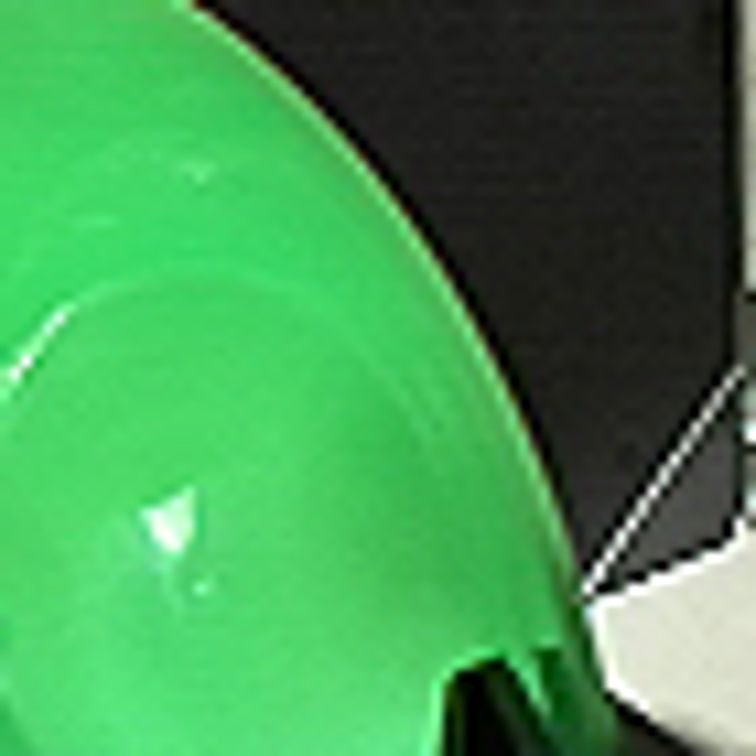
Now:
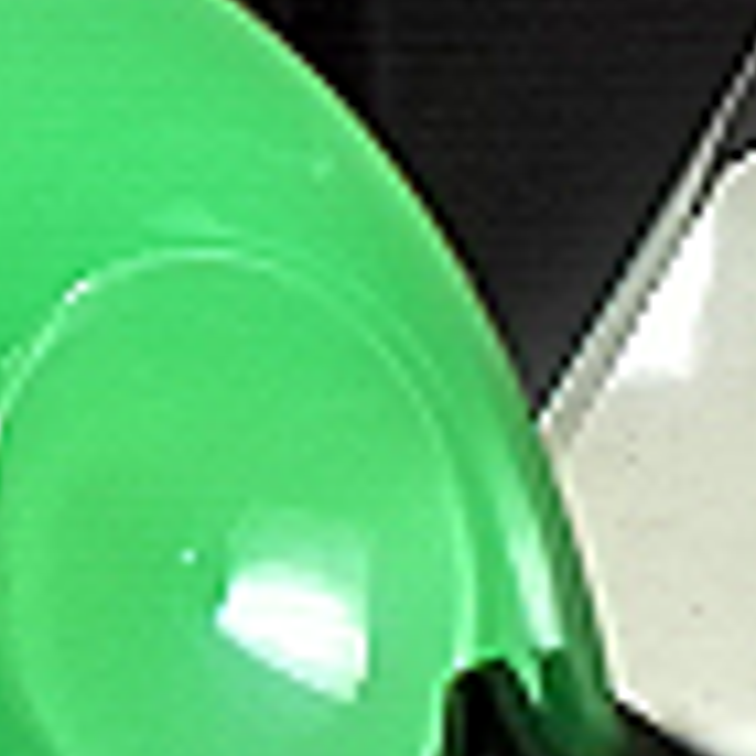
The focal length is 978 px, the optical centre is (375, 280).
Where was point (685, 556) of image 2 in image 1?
out of view
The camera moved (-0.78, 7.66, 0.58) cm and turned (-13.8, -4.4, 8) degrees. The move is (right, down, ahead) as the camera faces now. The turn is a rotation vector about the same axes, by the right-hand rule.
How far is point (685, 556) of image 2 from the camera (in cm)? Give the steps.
Match in image 1: out of view, so can't triangulate
Depth by eye ≈ 74.2 cm
